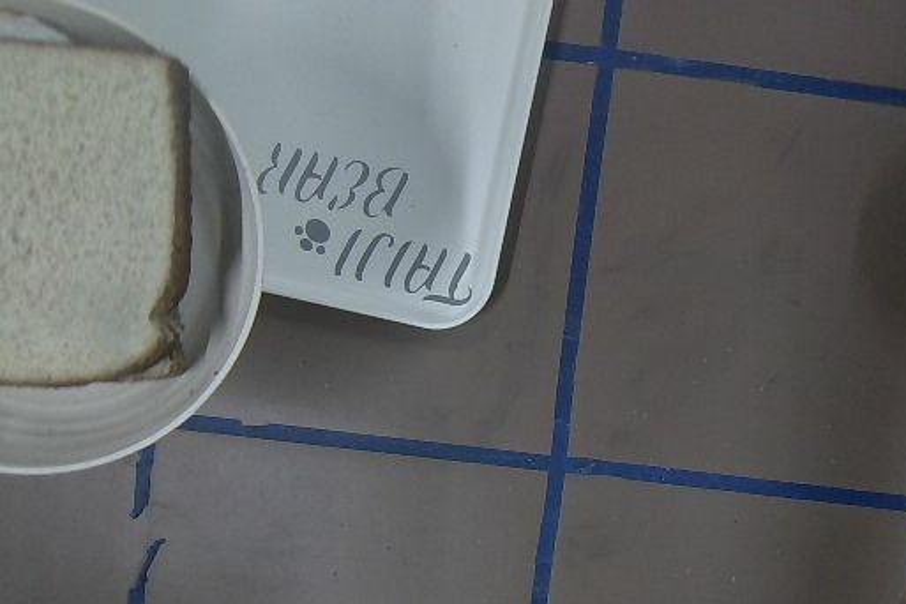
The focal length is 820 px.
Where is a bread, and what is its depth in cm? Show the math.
Location: (96, 207)
Endpoints: (95, 48), (95, 380)
Size in pixels = 380 - 48 = 332 px
Physical size: about 12.8 cm
Distance = focal length * physical size / size in pixels = 820 * 12.8 / 332 = 31.6 cm
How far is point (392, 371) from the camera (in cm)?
49.0
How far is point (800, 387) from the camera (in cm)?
49.9
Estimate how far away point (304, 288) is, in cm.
48.0
